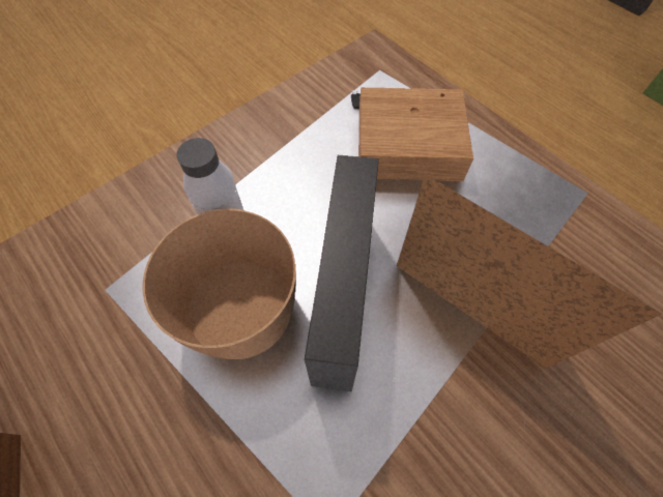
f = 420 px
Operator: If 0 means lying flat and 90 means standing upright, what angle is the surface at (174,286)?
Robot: 82 deg
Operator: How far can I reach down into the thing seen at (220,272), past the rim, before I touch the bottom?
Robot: 0.077 m
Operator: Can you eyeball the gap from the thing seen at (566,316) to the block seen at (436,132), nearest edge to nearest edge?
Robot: 0.083 m
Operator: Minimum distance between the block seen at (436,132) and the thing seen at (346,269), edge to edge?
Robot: 0.054 m
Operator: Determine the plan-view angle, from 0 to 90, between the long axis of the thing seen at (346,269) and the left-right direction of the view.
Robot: 82 deg
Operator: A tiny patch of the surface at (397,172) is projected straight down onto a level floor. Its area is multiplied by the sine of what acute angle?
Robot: 0 deg
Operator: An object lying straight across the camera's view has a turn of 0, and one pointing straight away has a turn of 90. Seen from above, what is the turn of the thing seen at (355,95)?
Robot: 85 deg
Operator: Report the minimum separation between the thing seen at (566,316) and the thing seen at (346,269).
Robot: 0.031 m
